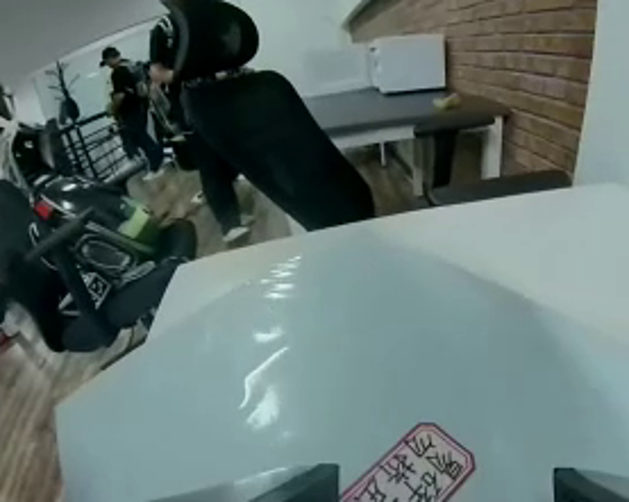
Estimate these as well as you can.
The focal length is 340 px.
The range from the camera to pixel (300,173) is 78.4 centimetres.
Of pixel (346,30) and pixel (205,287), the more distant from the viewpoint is pixel (346,30).
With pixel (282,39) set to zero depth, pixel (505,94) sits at -356.1 centimetres.
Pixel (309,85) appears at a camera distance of 190.0 centimetres.
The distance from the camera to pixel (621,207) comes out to 31.2 centimetres.
